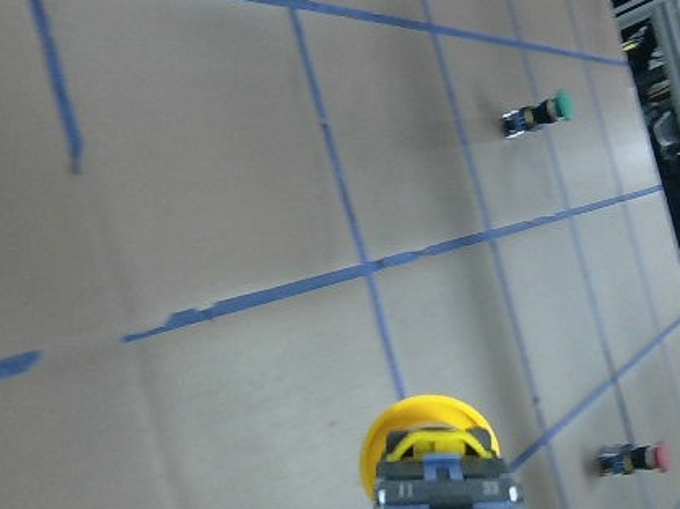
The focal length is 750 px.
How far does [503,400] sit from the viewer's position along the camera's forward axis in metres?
0.79

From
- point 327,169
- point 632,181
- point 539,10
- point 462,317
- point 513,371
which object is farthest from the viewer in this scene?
point 632,181

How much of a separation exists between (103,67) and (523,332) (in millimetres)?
543

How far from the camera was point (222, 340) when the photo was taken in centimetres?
52.1

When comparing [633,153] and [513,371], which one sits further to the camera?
[633,153]

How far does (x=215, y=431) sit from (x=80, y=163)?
0.19 m

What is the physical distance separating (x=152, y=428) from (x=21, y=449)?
80 millimetres

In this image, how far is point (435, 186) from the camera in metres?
0.79

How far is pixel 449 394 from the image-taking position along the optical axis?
28.05 inches

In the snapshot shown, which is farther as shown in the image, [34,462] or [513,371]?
[513,371]

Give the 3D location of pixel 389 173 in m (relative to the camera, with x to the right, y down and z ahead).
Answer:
(0.048, -0.078, 0.730)

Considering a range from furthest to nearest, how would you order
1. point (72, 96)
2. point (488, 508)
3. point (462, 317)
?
point (462, 317) > point (72, 96) > point (488, 508)

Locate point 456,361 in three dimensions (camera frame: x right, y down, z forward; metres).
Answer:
(0.115, 0.106, 0.736)

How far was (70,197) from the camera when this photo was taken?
465 millimetres

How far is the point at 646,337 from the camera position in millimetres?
1168

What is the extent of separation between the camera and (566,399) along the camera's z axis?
2.943 feet

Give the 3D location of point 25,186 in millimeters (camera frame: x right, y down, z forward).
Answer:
(-178, -38, 446)

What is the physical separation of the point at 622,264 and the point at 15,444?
3.216 ft

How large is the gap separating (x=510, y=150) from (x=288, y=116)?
0.40 metres

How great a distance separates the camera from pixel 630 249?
1203mm

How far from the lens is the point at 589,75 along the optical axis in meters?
1.25

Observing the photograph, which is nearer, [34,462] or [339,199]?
[34,462]

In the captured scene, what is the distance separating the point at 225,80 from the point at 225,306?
17.9cm
